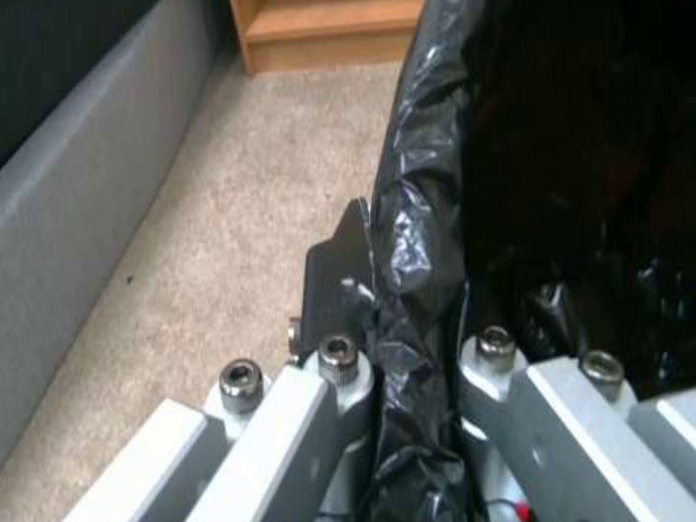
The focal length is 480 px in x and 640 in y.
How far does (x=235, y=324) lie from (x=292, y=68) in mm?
495

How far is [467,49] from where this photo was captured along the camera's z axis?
0.423 feet

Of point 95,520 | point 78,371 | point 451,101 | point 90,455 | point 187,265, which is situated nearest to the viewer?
point 95,520

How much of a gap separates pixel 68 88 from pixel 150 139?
0.529ft

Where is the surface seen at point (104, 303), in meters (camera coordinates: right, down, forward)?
(-0.335, 0.045, 0.633)

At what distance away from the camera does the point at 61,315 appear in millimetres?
573

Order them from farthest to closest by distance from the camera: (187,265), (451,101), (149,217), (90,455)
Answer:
(149,217) → (187,265) → (90,455) → (451,101)

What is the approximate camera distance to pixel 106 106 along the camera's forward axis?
61.6 centimetres

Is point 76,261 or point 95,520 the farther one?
point 76,261

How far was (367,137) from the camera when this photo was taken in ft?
2.488

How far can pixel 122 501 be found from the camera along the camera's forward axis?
6.9cm

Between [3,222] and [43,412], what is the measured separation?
179 mm

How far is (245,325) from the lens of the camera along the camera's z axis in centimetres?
57.4

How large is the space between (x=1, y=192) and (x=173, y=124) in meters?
0.339

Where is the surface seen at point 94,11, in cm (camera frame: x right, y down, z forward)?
(-33.9, -25.0, 60.1)

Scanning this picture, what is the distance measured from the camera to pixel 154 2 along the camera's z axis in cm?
72.6

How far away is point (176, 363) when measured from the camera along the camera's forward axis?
55.6 centimetres

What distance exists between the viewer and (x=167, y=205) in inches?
29.12

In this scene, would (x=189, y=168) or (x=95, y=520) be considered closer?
(x=95, y=520)

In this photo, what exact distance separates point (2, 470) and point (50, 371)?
0.094 meters

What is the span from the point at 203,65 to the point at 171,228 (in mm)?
310

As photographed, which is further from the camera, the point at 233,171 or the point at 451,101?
the point at 233,171

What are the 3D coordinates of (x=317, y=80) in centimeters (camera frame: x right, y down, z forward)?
(-5.8, -25.7, 88.9)
